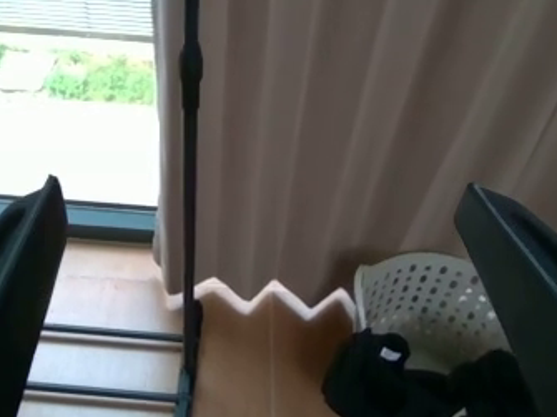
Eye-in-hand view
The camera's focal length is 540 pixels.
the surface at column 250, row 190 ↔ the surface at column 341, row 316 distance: 1.7 ft
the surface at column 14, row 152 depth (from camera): 4.9 ft
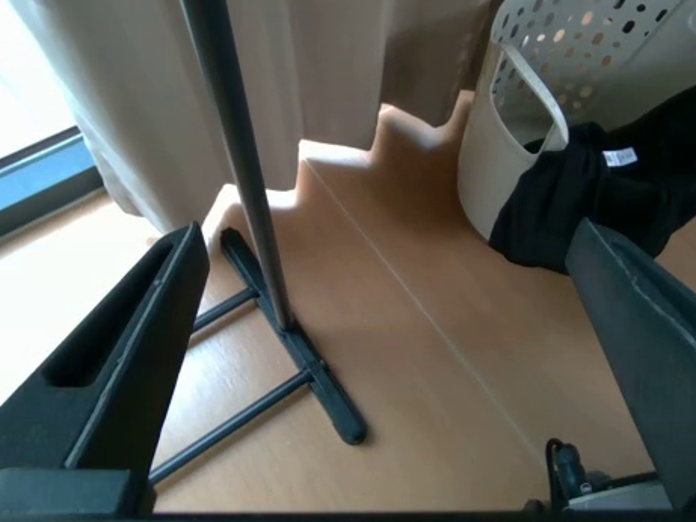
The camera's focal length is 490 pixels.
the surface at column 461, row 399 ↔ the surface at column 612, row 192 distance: 1.3 ft
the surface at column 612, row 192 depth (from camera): 1.8 ft
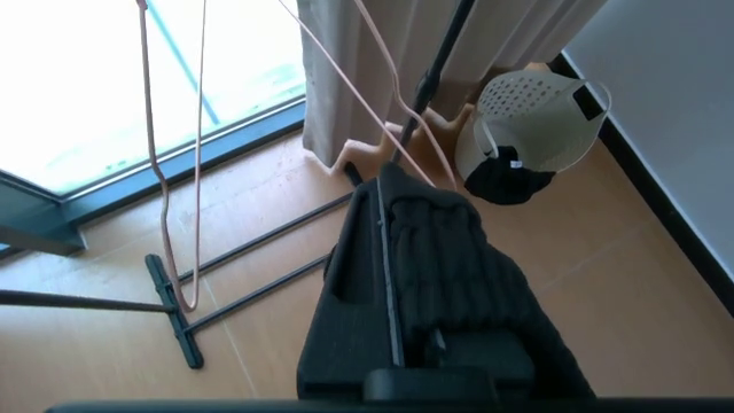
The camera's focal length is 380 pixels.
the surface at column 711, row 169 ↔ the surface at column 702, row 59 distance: 1.3 ft
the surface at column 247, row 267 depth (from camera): 4.3 ft
